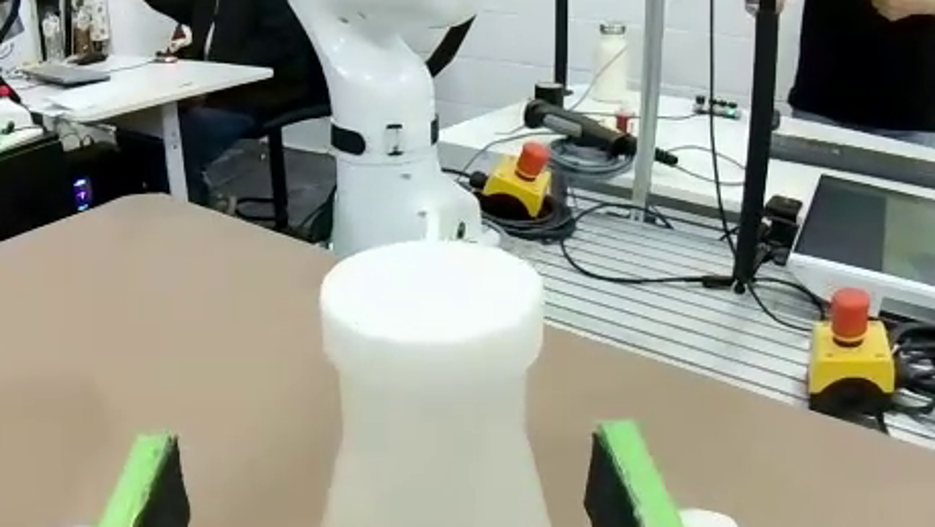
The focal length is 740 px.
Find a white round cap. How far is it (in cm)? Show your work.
Position in the image: (425, 307)
Opposite edges: (321, 309), (542, 309)
Span in the image = 542 − 321 = 221 px
Actual span ≈ 4.8 cm
Distance = focal length × actual span ÷ span in the image = 740 × 4.8 ÷ 221 = 16.1 cm
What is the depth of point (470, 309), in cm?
15.6
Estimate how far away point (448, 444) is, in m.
0.15
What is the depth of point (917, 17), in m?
1.23
